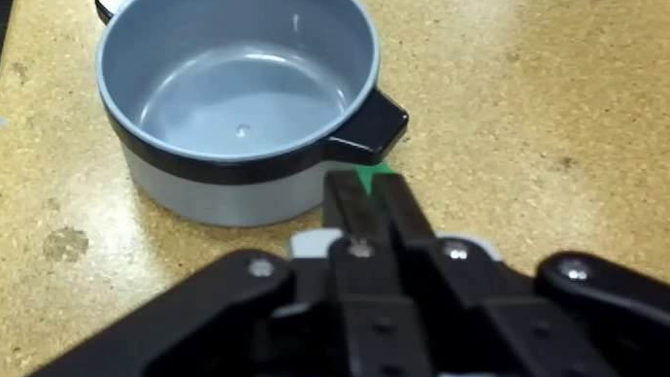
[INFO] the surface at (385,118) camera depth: 28.6 cm
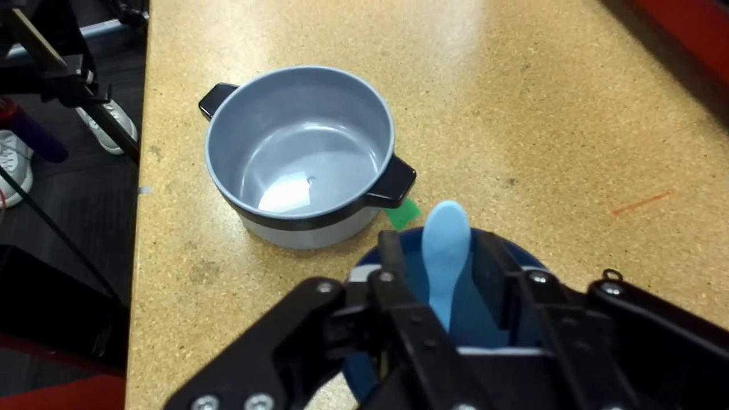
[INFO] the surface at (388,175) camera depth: 25.5 cm
